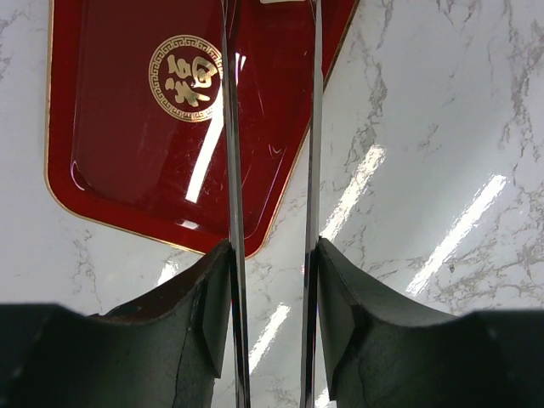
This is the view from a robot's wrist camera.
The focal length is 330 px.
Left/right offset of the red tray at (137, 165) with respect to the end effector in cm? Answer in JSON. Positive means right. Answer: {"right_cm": -10.4}
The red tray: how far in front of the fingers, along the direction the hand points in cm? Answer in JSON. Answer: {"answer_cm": 10.3}
